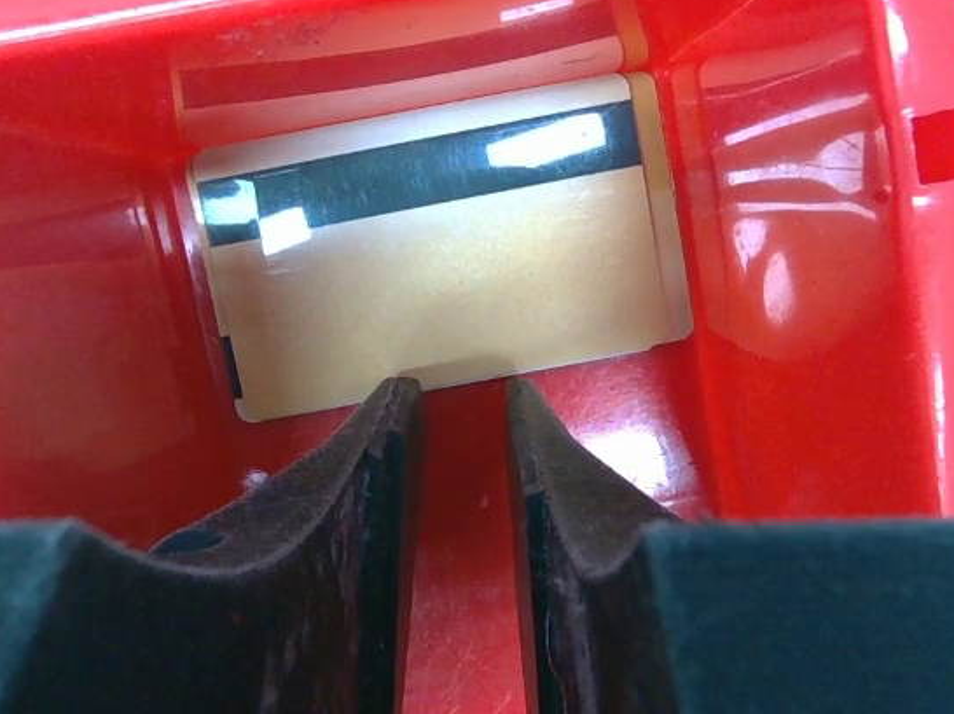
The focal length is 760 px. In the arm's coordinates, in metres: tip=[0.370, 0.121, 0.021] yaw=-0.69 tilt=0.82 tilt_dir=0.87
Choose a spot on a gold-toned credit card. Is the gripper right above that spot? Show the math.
Gold-toned credit card: pixel (444, 250)
Spot straight below the gripper: (463, 391)
Gap right in the image ≈ -0.004 m
Gap up in the image ≈ 0.028 m
Image right, in the arm's axes = (cos(yaw), sin(yaw)) = (cos(-0.69), sin(-0.69)) = (0.771, -0.637)
Image up, in the arm's axes = (-sin(yaw), cos(yaw)) = (0.637, 0.771)
Move = gap right · image right + gap up · image up = -0.004 · (0.771, -0.637) + 0.028 · (0.637, 0.771) = (0.015, 0.024) m
New position = tip + move = (0.370, 0.121) + (0.015, 0.024) = (0.385, 0.145) m
Length of the move = √(0.015² + 0.024²) = 0.028 m
Lined up (within 0.02 m)? 0.028 ≥ 0.02, so no
